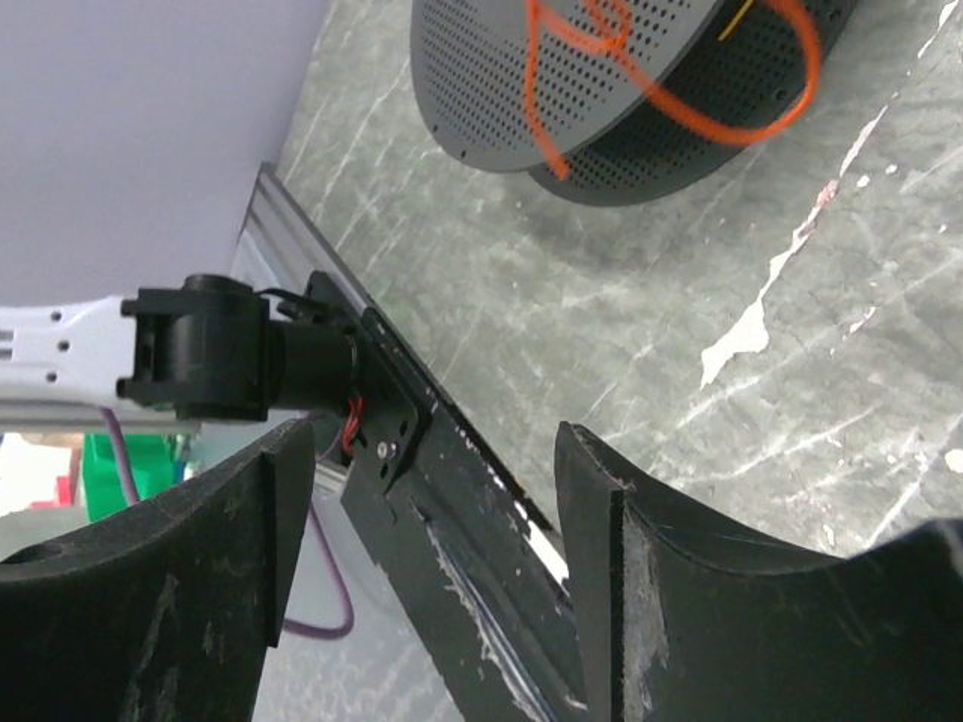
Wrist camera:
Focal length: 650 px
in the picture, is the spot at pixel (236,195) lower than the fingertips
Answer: no
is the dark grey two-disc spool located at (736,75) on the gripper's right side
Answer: yes
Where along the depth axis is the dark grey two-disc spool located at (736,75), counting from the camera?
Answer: about 261 mm
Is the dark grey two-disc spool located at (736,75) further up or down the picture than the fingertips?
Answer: up
